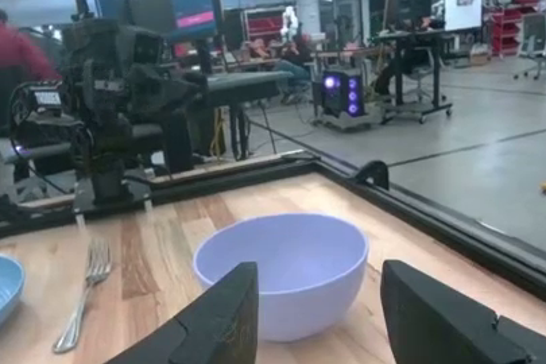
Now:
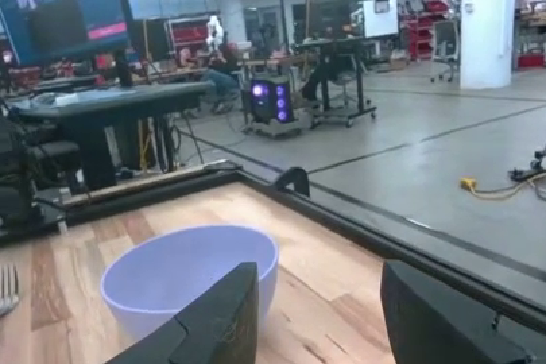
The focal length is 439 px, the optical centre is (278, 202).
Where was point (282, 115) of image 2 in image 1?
[353, 108]
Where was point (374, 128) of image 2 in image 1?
[448, 126]
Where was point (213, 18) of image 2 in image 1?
[289, 8]
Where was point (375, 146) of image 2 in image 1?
[448, 144]
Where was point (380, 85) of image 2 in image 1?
[458, 81]
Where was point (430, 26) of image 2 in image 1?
[518, 19]
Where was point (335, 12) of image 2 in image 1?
[414, 4]
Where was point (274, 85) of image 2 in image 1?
[347, 78]
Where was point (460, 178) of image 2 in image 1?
[542, 183]
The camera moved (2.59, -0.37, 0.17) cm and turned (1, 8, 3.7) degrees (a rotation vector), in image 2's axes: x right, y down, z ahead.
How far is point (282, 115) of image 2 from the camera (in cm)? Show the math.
Same point in image 1: (353, 108)
Lens distortion: small
With the camera's turn undone = (353, 108) rotated by (-1, -8, -3.7) degrees = (285, 115)
Disparity in x = 285 − 282 = 3 px, too small to triangulate
Depth ≈ 485.0 cm
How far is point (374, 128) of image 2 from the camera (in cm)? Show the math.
Same point in image 1: (448, 126)
Lens distortion: small
With the camera's turn undone = (448, 126) rotated by (-1, -8, -3.7) degrees = (376, 128)
Disparity in x = 376 − 374 = 2 px, too small to triangulate
Depth ≈ 472.3 cm
